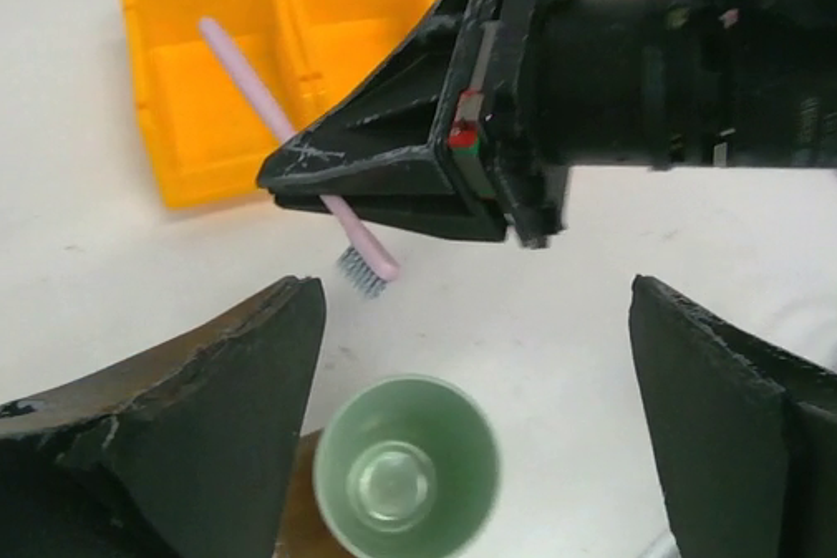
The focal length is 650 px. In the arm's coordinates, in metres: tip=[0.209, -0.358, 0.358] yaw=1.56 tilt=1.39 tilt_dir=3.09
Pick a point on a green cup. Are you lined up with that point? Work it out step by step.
Green cup: pixel (403, 472)
Going straight down, the gripper lands at: (368, 470)
Offset right in the image ≈ 0.023 m
Offset up in the image ≈ 0.000 m
Image right, in the arm's axes = (cos(yaw), sin(yaw)) = (cos(1.56), sin(1.56)) = (0.011, 1.000)
Image up, in the arm's axes = (-sin(yaw), cos(yaw)) = (-1.000, 0.011)
Move = offset right * image right + offset up * image up = 0.023 * (0.011, 1.000) + 0.000 * (-1.000, 0.011) = (0.000, 0.023) m
Goal = tip + move = (0.209, -0.358) + (0.000, 0.023) = (0.209, -0.335) m
Distance to move = sqrt(0.000^2 + 0.023^2) = 0.023 m
Lined up (within 0.02 m)? 0.023 >= 0.02, so no
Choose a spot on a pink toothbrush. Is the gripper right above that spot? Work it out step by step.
Pink toothbrush: pixel (256, 83)
Going straight down, the gripper lands at: (368, 470)
Offset right in the image ≈ -0.073 m
Offset up in the image ≈ 0.118 m
Image right, in the arm's axes = (cos(yaw), sin(yaw)) = (cos(1.56), sin(1.56)) = (0.011, 1.000)
Image up, in the arm's axes = (-sin(yaw), cos(yaw)) = (-1.000, 0.011)
Move = offset right * image right + offset up * image up = -0.073 * (0.011, 1.000) + 0.118 * (-1.000, 0.011) = (-0.119, -0.072) m
Goal = tip + move = (0.209, -0.358) + (-0.119, -0.072) = (0.090, -0.430) m
Distance to move = sqrt((-0.119)^2 + (-0.072)^2) = 0.139 m
Lined up (within 0.02 m)? 0.139 >= 0.02, so no
